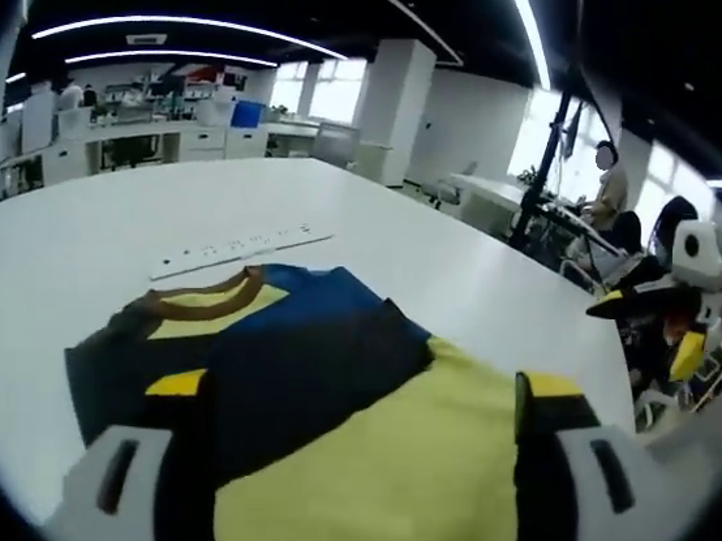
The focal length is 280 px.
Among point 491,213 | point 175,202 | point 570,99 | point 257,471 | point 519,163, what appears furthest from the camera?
point 519,163

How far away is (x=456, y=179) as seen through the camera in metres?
2.18

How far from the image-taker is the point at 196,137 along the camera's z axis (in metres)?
1.67

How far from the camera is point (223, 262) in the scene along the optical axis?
0.32 metres

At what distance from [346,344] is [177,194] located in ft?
1.58

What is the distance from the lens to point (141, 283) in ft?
0.78

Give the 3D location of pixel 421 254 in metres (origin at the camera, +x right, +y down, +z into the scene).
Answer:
(0.107, -0.027, 0.478)

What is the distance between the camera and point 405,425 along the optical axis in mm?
189

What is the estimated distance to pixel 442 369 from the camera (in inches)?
9.77

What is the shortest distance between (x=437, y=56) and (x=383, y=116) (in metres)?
1.79

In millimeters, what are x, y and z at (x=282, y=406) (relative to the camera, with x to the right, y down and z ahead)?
(-57, 99, 178)

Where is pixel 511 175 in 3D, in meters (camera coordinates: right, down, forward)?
(2.622, -1.631, 4.071)

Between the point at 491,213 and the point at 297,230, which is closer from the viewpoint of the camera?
the point at 297,230

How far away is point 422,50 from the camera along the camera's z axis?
132.40 inches

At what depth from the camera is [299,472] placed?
5.47 inches

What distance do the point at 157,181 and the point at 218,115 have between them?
181.8 cm

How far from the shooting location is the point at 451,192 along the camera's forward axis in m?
3.06

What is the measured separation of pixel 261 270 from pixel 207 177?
45.6 cm

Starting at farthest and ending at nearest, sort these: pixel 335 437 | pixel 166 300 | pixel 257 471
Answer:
pixel 166 300, pixel 335 437, pixel 257 471

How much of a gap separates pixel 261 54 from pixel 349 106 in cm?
290.0

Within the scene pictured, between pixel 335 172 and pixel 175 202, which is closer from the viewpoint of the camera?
pixel 175 202

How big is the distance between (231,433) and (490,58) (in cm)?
529.0

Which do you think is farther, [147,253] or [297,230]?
[297,230]
